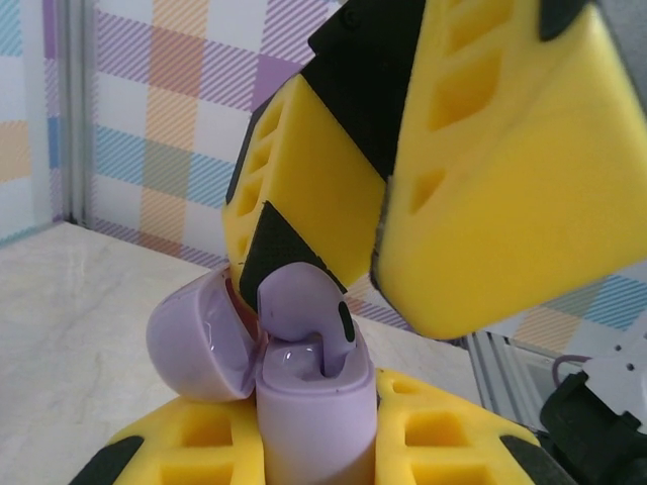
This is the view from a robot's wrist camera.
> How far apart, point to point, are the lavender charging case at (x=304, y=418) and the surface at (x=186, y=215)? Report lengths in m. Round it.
0.71
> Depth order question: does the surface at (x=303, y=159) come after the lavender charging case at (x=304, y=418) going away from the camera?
Yes.
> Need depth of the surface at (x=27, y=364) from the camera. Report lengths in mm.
406
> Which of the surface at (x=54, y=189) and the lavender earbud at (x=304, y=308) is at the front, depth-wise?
lavender earbud at (x=304, y=308)
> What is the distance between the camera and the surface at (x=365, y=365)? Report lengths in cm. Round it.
6
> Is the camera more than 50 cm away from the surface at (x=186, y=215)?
Yes.
